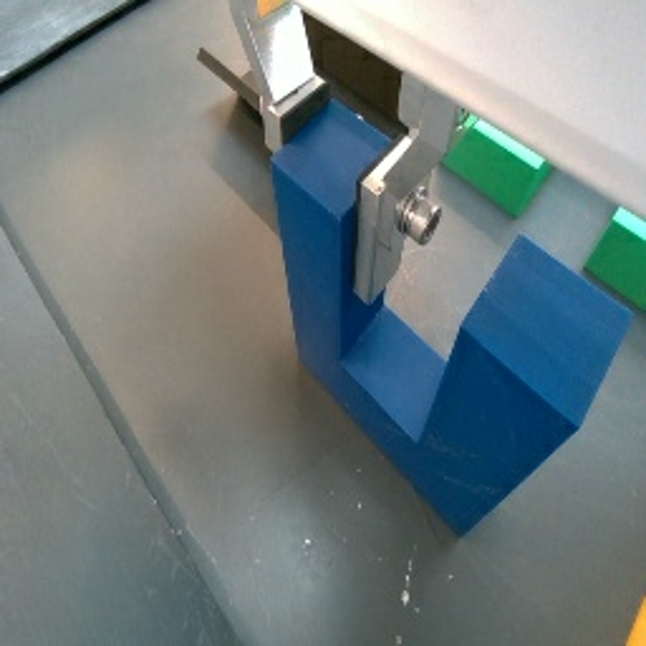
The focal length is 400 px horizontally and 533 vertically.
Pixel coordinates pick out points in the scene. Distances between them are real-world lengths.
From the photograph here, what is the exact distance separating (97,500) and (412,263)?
7.10 inches

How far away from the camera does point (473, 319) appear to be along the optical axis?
100mm

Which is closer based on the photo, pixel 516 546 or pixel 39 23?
pixel 516 546

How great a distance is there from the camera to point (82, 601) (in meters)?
0.133

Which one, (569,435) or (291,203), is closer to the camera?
(569,435)

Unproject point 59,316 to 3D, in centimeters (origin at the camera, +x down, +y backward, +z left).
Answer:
(-0.3, -22.7, 14.9)

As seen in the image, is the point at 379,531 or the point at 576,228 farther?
the point at 576,228

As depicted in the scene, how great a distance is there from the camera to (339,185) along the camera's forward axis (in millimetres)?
120

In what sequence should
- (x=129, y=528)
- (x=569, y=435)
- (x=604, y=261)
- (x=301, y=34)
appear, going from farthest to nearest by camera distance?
(x=604, y=261) > (x=129, y=528) > (x=301, y=34) > (x=569, y=435)

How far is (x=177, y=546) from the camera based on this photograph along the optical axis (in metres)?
0.163

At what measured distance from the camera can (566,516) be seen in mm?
171

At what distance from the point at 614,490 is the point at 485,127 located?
15.6cm

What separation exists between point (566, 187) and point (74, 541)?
296 mm

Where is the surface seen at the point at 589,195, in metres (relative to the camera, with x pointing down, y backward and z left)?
(-0.060, -0.243, -0.171)

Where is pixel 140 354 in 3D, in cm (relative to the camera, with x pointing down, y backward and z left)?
(1.3, -21.4, 9.6)

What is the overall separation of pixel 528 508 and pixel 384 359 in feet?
0.267

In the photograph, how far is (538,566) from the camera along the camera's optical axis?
0.163 meters

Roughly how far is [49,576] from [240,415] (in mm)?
89

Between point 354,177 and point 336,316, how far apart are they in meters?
0.044

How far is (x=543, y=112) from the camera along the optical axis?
0.202 feet

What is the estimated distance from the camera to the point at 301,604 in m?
0.162

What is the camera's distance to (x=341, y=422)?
19.3cm

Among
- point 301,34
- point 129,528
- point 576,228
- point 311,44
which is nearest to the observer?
point 301,34
